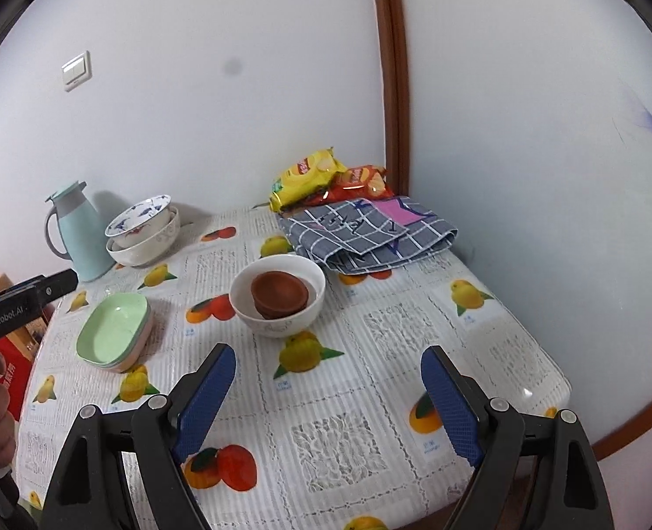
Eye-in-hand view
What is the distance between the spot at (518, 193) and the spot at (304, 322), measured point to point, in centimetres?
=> 41.7 cm
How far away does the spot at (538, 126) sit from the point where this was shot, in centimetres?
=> 28.1 cm
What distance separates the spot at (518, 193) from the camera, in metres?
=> 0.375 m
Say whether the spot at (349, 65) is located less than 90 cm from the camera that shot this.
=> Yes
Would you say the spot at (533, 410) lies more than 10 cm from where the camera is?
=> Yes
